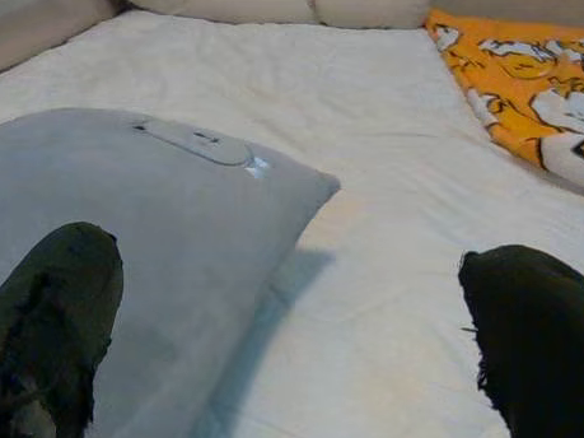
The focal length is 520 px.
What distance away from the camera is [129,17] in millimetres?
1043

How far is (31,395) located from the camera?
0.061 meters

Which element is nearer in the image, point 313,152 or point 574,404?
point 574,404

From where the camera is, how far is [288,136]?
646 millimetres

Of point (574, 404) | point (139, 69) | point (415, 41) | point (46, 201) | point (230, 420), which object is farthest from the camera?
point (415, 41)

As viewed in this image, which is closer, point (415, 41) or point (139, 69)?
point (139, 69)

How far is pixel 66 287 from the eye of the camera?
0.250ft

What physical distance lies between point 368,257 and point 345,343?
0.337 ft

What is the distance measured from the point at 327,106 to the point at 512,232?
325 millimetres

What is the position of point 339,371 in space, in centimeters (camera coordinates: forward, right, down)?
(35.2, 3.1, 10.2)

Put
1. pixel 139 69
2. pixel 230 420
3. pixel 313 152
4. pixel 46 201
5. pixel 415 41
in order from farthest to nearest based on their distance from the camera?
pixel 415 41 > pixel 139 69 > pixel 313 152 > pixel 230 420 > pixel 46 201

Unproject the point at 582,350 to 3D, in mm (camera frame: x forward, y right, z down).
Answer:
(72, 38, 17)

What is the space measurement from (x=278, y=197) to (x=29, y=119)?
173 millimetres

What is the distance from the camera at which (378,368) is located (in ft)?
1.172

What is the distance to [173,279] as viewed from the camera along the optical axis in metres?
0.248

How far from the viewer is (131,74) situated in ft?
2.566

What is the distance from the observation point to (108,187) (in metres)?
0.268

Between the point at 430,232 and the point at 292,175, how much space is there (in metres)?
0.183

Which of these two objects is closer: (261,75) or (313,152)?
(313,152)

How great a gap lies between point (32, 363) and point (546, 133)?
709 millimetres

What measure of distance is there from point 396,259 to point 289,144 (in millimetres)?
229

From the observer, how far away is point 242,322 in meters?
0.279

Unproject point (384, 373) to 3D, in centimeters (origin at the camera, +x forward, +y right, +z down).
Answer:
(35.4, 6.1, 10.4)
